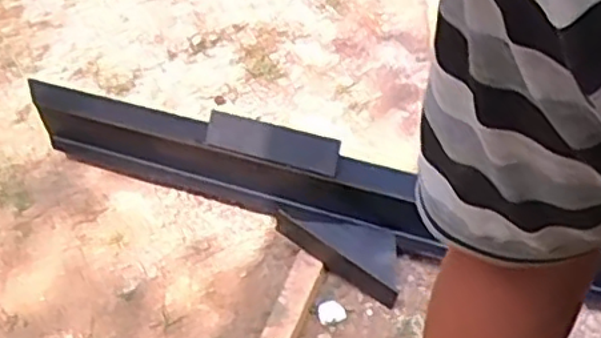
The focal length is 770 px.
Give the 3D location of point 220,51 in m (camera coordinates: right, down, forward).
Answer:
(-0.238, -0.350, 2.308)

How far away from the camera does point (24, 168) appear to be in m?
1.972

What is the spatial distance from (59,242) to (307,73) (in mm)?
849

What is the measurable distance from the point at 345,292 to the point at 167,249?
16.86 inches

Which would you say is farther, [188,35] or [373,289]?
[188,35]

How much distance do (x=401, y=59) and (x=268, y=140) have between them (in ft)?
2.379

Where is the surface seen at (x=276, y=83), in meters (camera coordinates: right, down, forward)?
(-0.068, -0.241, 2.180)

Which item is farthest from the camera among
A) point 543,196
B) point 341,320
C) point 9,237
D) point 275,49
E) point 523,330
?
point 275,49

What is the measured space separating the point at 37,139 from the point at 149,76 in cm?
38.6

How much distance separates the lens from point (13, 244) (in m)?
1.783

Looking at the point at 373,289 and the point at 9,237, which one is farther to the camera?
the point at 9,237

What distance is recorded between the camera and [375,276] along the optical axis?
5.200ft

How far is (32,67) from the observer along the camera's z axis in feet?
7.755

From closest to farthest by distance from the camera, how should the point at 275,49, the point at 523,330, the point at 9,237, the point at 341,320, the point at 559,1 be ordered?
1. the point at 559,1
2. the point at 523,330
3. the point at 341,320
4. the point at 9,237
5. the point at 275,49

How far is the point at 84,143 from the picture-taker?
1859mm

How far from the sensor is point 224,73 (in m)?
2.206

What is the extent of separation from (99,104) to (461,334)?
4.562 ft

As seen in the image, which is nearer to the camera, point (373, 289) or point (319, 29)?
point (373, 289)

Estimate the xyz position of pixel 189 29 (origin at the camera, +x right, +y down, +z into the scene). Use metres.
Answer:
(-0.343, -0.431, 2.407)

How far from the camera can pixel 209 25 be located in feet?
8.010

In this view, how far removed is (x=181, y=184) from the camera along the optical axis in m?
1.802

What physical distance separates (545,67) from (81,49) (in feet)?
7.500

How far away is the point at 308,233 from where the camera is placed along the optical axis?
5.295ft
